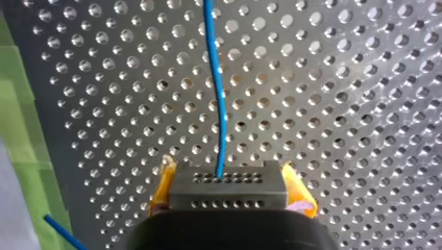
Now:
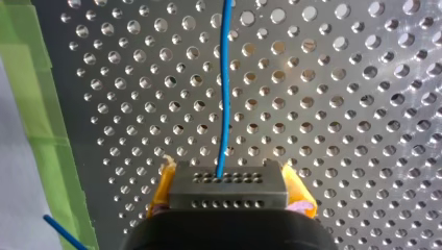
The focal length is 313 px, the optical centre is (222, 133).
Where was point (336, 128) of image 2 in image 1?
[315, 123]
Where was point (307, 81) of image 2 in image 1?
[288, 82]
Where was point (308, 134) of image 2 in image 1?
[290, 130]
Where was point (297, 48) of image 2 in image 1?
[278, 52]
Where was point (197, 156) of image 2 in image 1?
[189, 155]
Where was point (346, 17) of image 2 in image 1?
[320, 23]
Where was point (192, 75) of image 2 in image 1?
[182, 79]
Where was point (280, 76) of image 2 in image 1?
[264, 78]
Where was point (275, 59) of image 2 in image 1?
[259, 63]
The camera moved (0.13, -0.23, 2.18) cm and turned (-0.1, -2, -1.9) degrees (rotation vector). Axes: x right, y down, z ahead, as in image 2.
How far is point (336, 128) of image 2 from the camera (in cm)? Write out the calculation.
Same point in image 1: (315, 123)
Lens distortion: small
With the camera's turn undone = (315, 123) rotated by (0.1, 2, 1.9) degrees = (327, 126)
Disparity in x = 327 - 336 = -9 px, too small to triangulate
Depth ~ 23.6 cm
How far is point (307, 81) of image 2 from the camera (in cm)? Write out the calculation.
Same point in image 1: (288, 82)
Lens distortion: small
With the camera's turn undone = (288, 82) rotated by (0.1, 2, 1.9) degrees = (301, 83)
Disparity in x = 301 - 307 = -6 px, too small to triangulate
Depth ~ 22.1 cm
